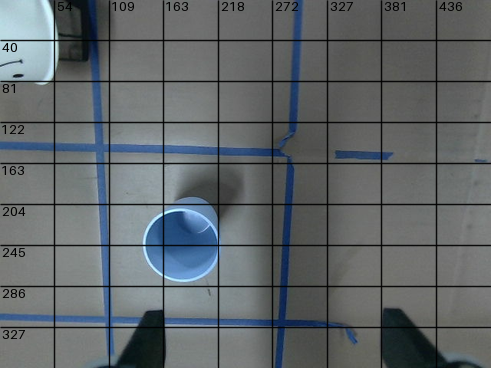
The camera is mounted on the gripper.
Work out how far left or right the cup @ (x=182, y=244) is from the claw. Left: 9.2 centimeters.
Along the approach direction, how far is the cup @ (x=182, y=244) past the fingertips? Approx. 27.5 centimeters.
